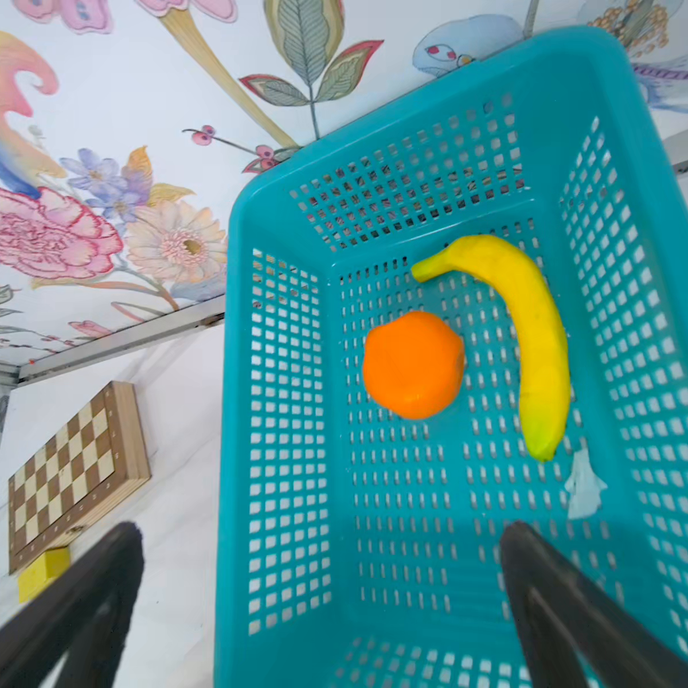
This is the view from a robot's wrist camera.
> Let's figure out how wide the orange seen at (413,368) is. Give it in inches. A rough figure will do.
roughly 3 in
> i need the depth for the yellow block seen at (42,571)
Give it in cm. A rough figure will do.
I'd say 46 cm.
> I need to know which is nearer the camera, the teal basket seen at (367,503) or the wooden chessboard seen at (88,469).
That's the teal basket.
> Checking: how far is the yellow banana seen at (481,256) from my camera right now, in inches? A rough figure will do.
That's 11 in.
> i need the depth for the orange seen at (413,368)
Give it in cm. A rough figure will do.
Somewhere near 26 cm.
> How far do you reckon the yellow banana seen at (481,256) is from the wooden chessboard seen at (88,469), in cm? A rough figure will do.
Straight line: 47 cm.
